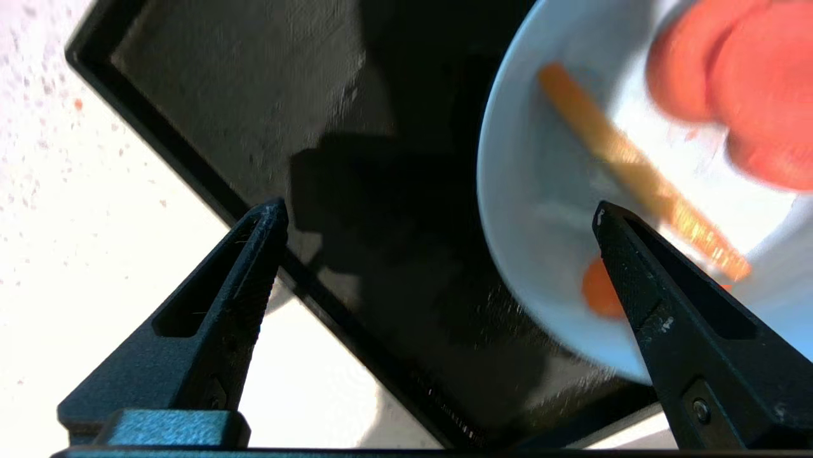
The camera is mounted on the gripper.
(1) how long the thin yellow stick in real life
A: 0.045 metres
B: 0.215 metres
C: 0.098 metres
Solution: C
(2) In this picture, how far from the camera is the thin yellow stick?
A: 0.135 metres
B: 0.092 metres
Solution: A
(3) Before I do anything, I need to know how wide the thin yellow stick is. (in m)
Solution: 0.011 metres
